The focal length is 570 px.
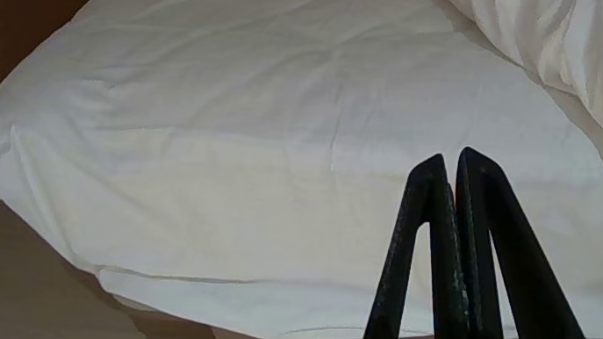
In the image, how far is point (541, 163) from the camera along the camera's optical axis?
501 millimetres

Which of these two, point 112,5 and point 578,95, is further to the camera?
point 112,5

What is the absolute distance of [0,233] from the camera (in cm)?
128.7

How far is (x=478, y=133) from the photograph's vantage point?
52.0cm

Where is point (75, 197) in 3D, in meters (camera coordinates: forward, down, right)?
(0.680, 0.032, -0.242)

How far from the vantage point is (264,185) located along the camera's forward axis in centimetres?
59.4

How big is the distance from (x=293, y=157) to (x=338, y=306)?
8.09 inches

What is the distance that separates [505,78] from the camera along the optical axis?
1.799 feet

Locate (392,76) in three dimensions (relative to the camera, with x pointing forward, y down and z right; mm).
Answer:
(583, -95, 96)

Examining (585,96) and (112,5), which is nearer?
(585,96)

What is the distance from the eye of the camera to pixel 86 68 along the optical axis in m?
0.66

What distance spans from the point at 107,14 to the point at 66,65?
3.96 inches

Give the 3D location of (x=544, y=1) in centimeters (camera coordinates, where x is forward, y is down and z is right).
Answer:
(50.5, -15.6, 22.5)

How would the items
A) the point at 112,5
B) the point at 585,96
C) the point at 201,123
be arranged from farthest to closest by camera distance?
the point at 112,5 → the point at 201,123 → the point at 585,96

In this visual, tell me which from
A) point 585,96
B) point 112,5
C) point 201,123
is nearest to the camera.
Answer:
point 585,96

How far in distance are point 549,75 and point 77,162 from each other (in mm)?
489

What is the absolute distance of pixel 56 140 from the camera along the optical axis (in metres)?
0.65

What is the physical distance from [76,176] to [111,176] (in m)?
0.04

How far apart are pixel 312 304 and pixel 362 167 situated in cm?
21.0

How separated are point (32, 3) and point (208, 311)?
1.36m

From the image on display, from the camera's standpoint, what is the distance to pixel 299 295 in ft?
2.22

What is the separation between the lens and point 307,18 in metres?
0.69

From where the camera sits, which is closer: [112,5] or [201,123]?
[201,123]
